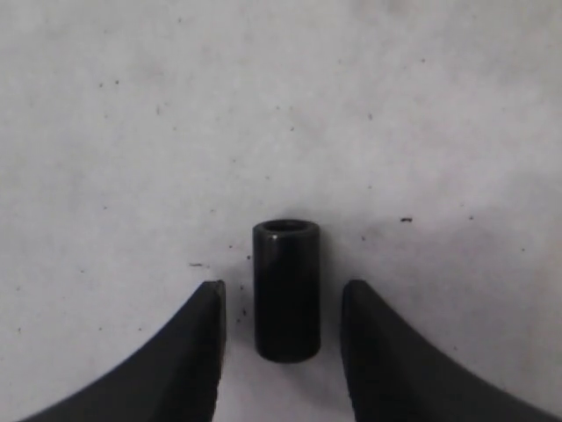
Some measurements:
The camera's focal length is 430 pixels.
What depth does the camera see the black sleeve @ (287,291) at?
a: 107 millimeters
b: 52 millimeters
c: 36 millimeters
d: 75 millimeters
a
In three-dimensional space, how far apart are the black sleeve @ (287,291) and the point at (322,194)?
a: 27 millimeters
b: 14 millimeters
a
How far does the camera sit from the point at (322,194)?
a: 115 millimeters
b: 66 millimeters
a
